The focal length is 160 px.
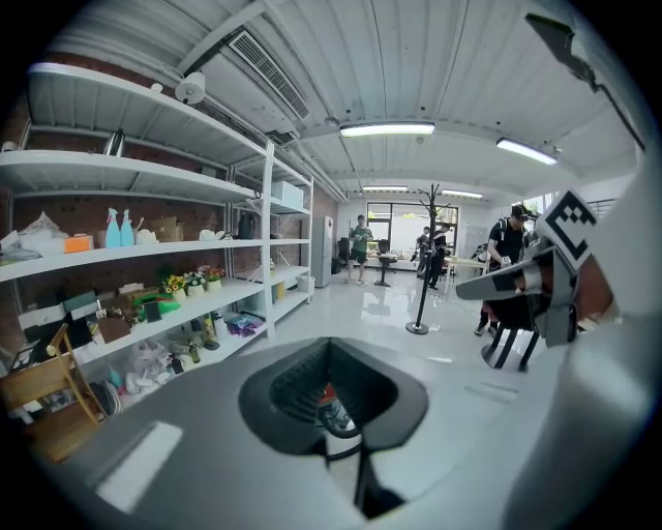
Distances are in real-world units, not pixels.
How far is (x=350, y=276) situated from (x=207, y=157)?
12.140 feet

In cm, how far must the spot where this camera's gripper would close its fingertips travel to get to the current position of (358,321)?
197.7

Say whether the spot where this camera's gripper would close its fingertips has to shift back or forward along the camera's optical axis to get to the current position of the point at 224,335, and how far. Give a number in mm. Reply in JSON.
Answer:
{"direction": "forward", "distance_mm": 1014}

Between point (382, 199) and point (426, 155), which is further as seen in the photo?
point (382, 199)

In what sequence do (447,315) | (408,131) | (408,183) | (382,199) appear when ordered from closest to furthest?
(408,131), (447,315), (408,183), (382,199)

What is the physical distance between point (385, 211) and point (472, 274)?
12.676ft

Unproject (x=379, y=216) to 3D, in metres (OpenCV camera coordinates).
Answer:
(1.851, -1.887, 5.604)

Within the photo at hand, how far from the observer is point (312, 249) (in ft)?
10.298

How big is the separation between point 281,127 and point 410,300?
3.378 meters

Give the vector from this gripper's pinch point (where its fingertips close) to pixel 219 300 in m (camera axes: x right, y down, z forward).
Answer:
(-0.790, 0.187, 0.858)

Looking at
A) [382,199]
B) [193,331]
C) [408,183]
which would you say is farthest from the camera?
[382,199]

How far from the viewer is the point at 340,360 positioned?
0.093 m

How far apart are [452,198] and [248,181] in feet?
21.264

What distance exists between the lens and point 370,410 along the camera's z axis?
6.6cm

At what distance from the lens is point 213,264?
1461mm

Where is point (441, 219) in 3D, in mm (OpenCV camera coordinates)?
(4208, -1779, 5078)

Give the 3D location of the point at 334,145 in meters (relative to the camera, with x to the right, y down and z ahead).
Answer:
(0.089, -2.324, 2.554)

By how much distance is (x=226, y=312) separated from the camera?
5.178 ft

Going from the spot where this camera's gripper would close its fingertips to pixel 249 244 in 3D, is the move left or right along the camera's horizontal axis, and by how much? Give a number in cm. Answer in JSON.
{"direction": "left", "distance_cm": 65.9}

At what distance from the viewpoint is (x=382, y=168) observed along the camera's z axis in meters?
3.371

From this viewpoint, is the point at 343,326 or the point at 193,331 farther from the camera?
the point at 343,326

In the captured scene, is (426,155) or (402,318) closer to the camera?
(402,318)

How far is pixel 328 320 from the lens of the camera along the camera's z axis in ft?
6.437

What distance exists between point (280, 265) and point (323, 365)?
243.8 cm

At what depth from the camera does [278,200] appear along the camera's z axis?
1475 mm

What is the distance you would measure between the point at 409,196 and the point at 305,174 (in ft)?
13.141

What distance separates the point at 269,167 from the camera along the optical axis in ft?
4.124
